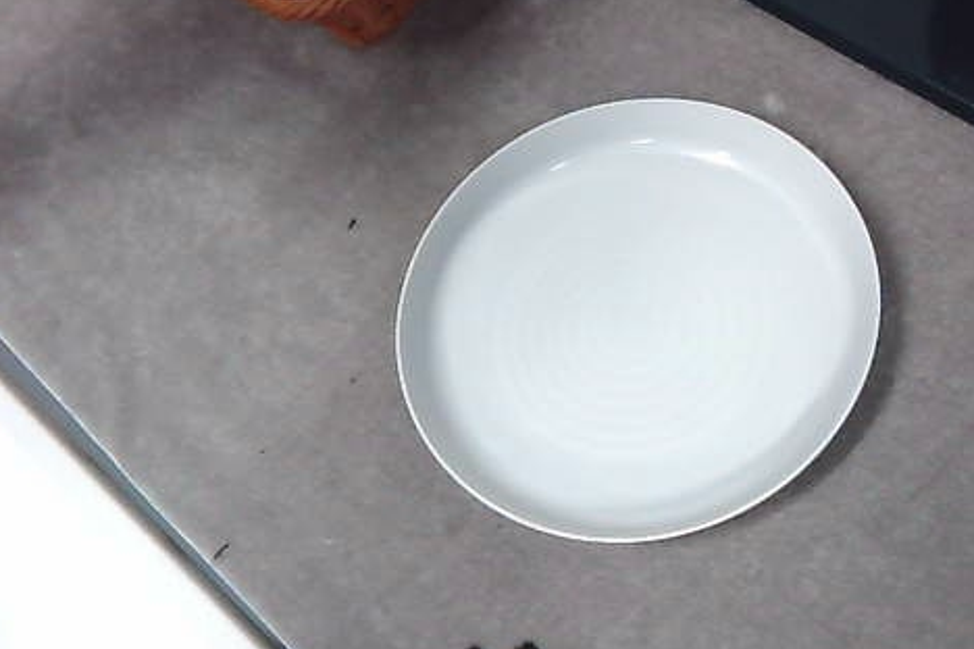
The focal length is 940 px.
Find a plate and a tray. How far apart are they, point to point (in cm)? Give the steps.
Plate: pixel (442, 400), depth ≈ 38.4 cm
Tray: pixel (898, 26), depth ≈ 37.9 cm
Gap across the image ≈ 23.7 cm
Depth gap = 38.4 - 37.9 = 0.5 cm
Distance = √(gap across the image² + depth gap²) = √(23.7² + 0.5²) = 23.7 cm
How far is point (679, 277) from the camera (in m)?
0.375
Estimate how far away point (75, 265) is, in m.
0.467
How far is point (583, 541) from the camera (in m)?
0.359
